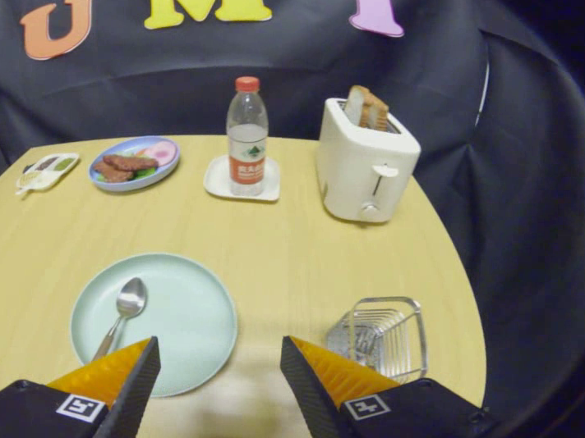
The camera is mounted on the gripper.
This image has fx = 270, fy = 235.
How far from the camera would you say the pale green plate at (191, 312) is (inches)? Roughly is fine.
11in
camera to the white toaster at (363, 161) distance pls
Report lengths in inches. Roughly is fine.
14in
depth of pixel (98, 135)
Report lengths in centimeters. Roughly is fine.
67cm
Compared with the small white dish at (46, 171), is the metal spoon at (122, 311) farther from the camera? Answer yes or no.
No
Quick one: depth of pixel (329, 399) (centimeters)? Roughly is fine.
8cm
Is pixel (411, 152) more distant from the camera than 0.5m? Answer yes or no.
No
